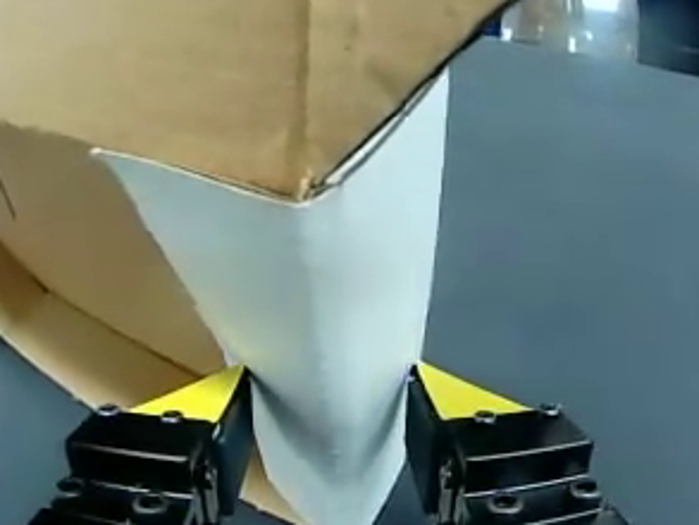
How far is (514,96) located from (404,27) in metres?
0.375

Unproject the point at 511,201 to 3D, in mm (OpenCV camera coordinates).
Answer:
(92, -33, 272)

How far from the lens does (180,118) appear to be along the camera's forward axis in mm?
58

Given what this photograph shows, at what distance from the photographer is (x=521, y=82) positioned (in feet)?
1.333

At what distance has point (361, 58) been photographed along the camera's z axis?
0.049m

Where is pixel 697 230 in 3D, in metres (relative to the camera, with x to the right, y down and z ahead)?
(0.202, -0.011, 0.240)

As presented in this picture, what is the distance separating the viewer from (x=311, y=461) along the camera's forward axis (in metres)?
0.114

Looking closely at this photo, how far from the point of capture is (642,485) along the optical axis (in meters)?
0.141

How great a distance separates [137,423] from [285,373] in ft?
0.098

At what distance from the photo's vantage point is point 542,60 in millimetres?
451

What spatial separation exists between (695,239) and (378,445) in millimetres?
226

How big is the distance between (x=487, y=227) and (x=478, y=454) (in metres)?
0.191

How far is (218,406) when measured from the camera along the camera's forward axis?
0.092 m

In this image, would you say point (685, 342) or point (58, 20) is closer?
point (58, 20)

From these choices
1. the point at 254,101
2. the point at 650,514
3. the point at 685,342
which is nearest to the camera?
the point at 254,101

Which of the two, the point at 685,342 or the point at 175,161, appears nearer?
the point at 175,161

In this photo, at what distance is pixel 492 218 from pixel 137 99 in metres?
0.228

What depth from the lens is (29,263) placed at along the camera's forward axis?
0.220m

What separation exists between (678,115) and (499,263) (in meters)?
0.272

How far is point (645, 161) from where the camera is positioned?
29.8 centimetres

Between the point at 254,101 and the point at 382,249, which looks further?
the point at 382,249

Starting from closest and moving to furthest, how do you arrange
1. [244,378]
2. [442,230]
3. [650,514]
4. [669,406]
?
[244,378]
[650,514]
[669,406]
[442,230]

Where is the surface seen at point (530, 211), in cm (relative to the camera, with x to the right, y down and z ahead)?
(10.0, -2.6, 26.4)
